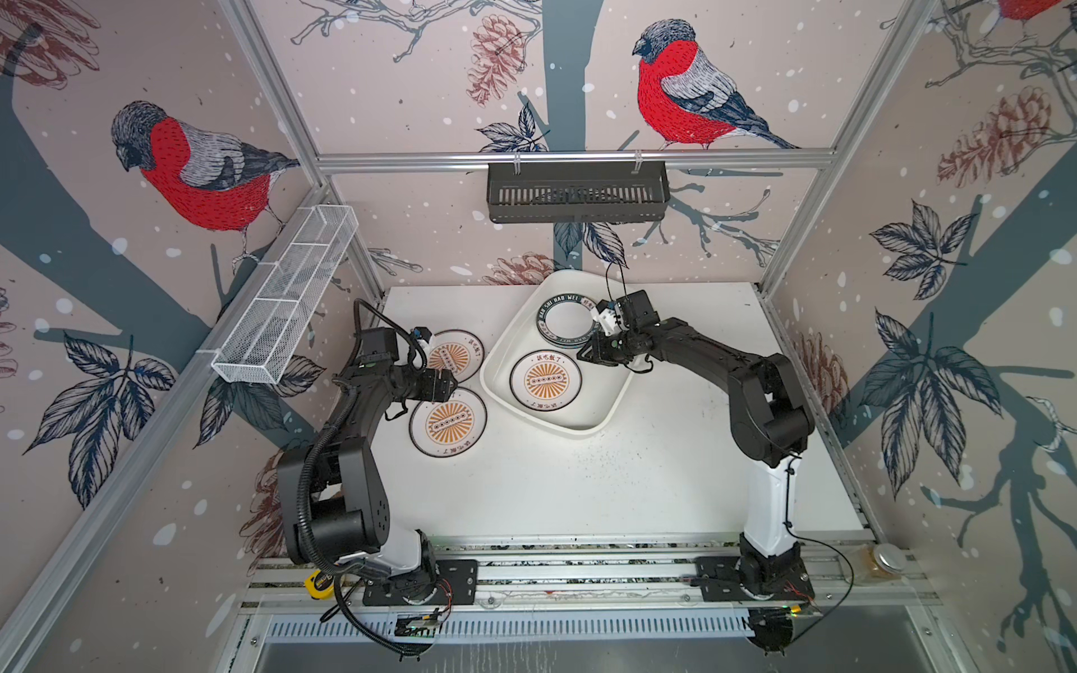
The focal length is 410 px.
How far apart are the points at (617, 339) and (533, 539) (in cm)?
43.9
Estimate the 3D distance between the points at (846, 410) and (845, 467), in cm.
13.1
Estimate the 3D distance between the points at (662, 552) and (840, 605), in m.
0.299
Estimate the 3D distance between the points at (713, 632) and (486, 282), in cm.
98.5
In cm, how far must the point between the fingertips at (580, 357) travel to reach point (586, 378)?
8.1
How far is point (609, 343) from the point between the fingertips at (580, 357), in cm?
11.5
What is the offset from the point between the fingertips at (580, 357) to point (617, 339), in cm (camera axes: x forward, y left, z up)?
-10.4, -7.1, 4.6
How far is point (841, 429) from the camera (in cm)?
96.5
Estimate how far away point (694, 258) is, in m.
1.203
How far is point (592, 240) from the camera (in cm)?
116.0
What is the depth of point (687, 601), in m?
0.729
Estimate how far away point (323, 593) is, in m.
0.724
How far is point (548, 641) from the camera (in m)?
0.691
